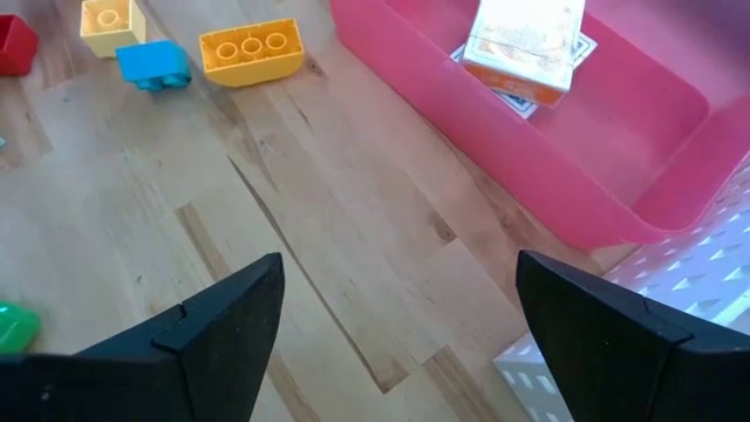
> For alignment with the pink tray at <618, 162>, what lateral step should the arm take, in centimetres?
For the pink tray at <618, 162>: 15.3 centimetres to the right.
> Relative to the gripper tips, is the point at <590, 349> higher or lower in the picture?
In the picture, the point at <590, 349> appears lower than the gripper tips.
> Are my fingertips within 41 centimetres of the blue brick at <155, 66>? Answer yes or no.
yes
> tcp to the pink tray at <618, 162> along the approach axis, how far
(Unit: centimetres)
15.2 centimetres.
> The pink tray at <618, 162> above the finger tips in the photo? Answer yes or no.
Yes.
